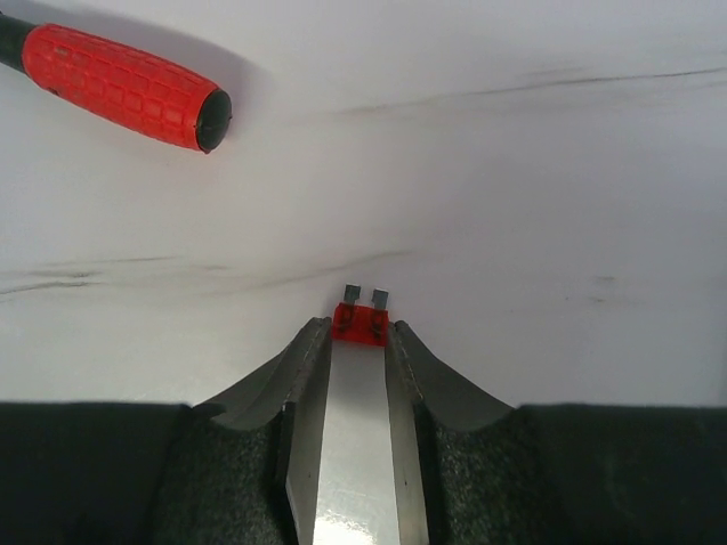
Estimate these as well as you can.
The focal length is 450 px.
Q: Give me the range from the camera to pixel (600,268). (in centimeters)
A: around 15.0 cm
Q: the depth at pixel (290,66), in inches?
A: around 5.6 in
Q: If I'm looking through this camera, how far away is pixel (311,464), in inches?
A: around 3.7 in
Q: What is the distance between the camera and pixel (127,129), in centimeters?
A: around 14.4 cm
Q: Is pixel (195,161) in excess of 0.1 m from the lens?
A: yes
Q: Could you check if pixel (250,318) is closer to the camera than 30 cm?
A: yes
